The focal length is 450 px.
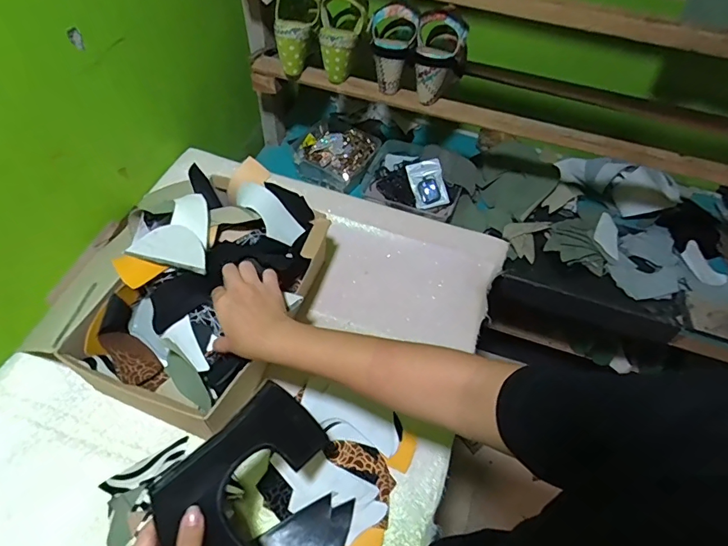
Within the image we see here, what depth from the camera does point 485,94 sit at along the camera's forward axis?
0.938m

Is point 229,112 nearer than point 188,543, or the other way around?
point 188,543

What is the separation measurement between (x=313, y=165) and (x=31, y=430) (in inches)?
25.78

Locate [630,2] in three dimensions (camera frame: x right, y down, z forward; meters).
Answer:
(0.350, -0.355, 0.589)

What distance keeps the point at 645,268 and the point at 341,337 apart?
2.418 feet

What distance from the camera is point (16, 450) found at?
0.546 metres

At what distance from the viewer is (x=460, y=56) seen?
78.7cm

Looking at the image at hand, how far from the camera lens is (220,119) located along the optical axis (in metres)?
0.915

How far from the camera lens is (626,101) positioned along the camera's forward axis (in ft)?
2.621

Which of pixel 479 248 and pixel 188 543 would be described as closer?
pixel 188 543

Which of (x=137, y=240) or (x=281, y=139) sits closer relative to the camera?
(x=137, y=240)

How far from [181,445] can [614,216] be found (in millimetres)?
950

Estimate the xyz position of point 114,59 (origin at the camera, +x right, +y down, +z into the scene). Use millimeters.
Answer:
(-356, -304, 640)

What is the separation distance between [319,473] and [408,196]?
569 millimetres

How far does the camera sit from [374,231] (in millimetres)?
765

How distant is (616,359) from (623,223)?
1.363ft

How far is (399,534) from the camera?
519mm

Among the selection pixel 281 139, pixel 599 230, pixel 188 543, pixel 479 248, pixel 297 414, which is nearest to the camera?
pixel 188 543

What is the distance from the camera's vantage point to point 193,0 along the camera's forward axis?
747 millimetres

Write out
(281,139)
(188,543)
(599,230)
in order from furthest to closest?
(281,139), (599,230), (188,543)

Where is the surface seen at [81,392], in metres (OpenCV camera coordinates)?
(-0.368, 0.157, 0.586)

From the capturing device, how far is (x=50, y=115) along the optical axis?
552 millimetres

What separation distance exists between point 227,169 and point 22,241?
326mm
